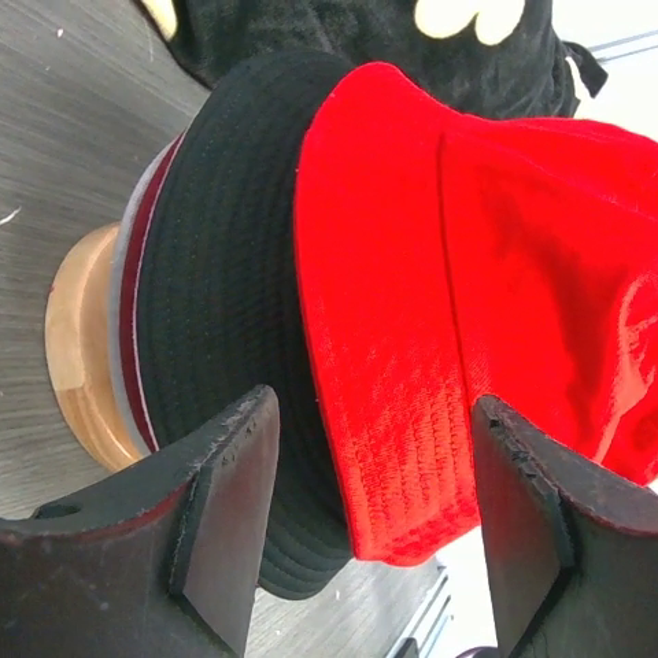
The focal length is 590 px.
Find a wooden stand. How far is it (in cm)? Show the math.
Position in the image: (76, 307)
Edges: (78, 242), (99, 462)
Span in pixels = √((99 - 78)² + (462 - 242)²) = 221 px
True span ≈ 11.1 cm
Distance = focal length × true span / span in pixels = 590 × 11.1 / 221 = 29.6 cm
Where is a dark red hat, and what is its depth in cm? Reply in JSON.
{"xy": [520, 273], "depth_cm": 19.6}
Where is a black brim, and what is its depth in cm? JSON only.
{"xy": [217, 307], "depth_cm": 19.9}
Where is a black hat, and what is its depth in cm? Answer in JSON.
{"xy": [491, 62], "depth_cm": 48.1}
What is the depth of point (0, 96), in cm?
28.0
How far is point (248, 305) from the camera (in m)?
0.200
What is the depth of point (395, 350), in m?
0.189
